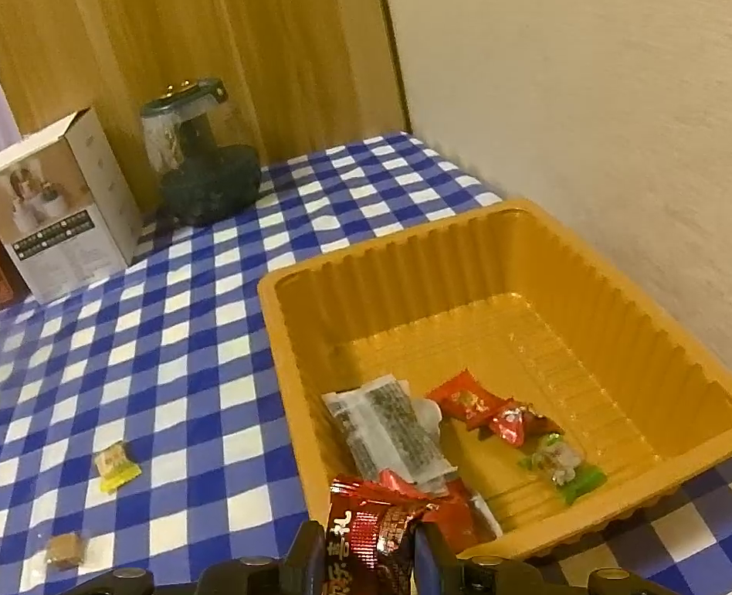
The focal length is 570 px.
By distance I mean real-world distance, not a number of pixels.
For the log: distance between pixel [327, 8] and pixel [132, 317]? 18.3 inches
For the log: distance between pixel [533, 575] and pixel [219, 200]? 25.0 inches
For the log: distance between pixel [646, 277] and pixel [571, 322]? 2.9 inches
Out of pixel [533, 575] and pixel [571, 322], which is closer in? pixel [533, 575]
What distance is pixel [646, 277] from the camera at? 15.1 inches
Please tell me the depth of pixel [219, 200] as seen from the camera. 26.2 inches
